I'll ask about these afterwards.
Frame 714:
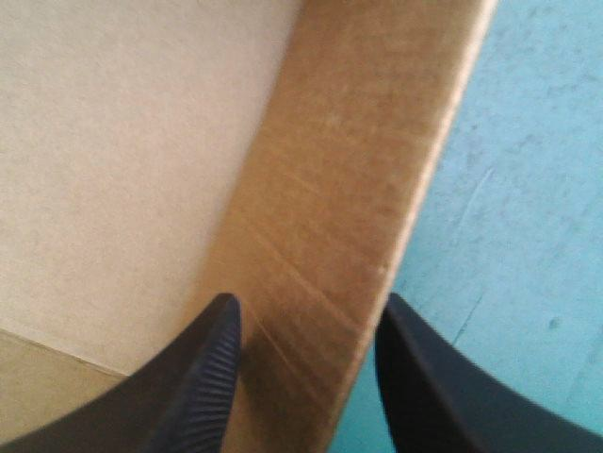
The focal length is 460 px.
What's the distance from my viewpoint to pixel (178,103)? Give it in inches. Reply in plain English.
Roughly 7.5in from the viewpoint.
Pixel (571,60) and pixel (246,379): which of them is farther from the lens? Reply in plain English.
Looks like pixel (571,60).
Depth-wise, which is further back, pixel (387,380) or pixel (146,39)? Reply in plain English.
pixel (146,39)
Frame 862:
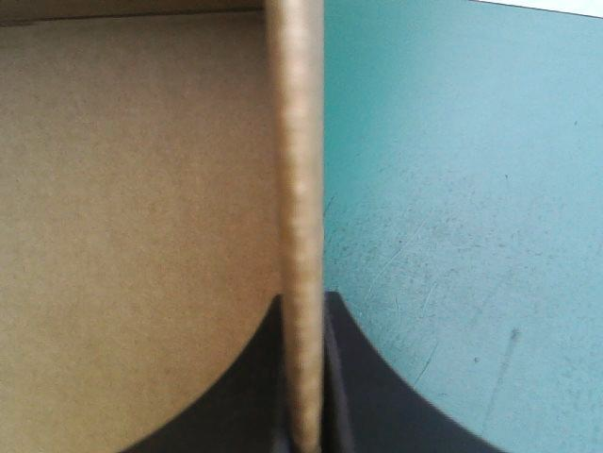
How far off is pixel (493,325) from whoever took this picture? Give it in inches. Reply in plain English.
I'd say 15.2in.
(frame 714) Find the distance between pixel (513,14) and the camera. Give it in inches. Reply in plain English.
Somewhere near 7.2in.
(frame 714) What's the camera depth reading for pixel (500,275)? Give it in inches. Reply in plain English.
Its depth is about 7.6in.
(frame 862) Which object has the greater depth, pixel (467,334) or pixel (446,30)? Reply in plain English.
Probably pixel (446,30).
